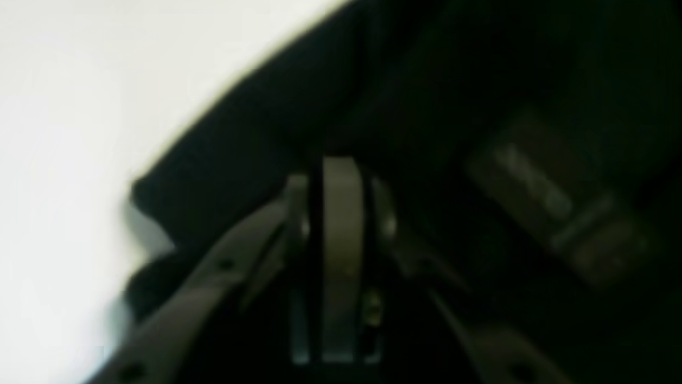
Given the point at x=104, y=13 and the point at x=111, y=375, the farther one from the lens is the point at x=104, y=13.
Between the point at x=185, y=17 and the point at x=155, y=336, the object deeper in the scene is the point at x=185, y=17.
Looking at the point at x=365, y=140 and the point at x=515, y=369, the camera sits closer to the point at x=515, y=369.
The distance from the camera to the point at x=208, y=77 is 138 millimetres.
